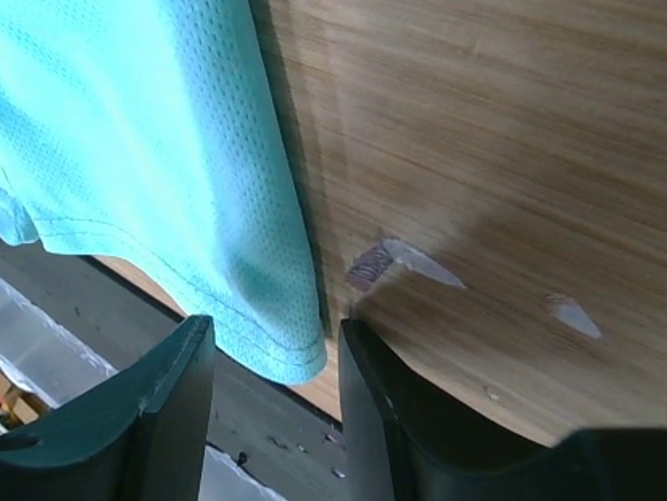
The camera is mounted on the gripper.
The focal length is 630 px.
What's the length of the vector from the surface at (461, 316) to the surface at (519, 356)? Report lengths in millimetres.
Just about 13 millimetres.
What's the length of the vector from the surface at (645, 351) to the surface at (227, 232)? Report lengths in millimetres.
Just about 78 millimetres.
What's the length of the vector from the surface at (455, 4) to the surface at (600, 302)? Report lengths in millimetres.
Just about 49 millimetres.
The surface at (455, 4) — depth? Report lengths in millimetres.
The surface at (455, 4) sits about 79 millimetres away.
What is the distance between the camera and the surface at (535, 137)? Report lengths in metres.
It's about 0.085 metres away.
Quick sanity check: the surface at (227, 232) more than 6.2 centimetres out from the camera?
Yes.
